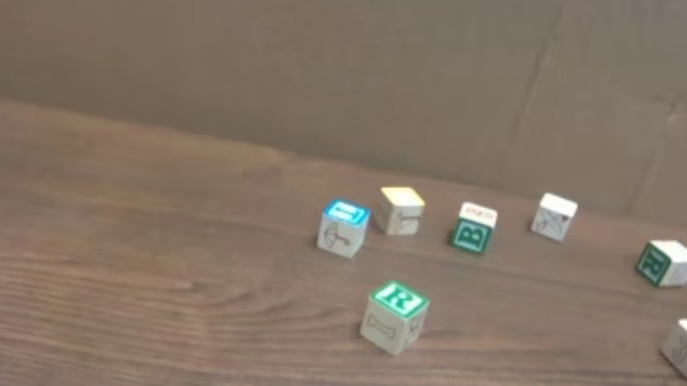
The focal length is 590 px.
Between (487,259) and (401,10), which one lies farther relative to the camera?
(401,10)

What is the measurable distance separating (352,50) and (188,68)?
6.64 inches

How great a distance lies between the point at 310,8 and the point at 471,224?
255 millimetres

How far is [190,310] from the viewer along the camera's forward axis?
14.51 inches

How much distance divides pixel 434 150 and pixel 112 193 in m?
0.32

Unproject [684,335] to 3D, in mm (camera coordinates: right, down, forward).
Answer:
(234, 99, 403)

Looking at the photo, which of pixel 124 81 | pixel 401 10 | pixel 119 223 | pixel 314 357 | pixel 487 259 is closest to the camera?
pixel 314 357

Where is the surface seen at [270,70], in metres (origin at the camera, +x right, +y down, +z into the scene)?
(-0.073, -0.122, 0.601)

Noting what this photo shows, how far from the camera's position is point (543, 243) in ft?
1.77

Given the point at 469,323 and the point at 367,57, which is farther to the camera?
the point at 367,57

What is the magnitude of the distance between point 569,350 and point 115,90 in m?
0.50

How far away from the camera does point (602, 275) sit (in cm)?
50.6

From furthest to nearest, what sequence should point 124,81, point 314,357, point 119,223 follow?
1. point 124,81
2. point 119,223
3. point 314,357

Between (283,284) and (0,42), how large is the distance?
0.44 m

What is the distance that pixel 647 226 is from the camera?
2.017 feet

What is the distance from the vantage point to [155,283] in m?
0.39

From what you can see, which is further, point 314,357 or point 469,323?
point 469,323

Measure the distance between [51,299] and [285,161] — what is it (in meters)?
0.29

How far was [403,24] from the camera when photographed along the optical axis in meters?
0.57

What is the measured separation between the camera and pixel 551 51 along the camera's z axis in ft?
1.86

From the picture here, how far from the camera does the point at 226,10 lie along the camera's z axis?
579mm

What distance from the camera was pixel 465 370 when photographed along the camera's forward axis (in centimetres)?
36.8

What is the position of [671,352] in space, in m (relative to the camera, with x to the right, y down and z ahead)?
(0.231, 0.113, 0.413)
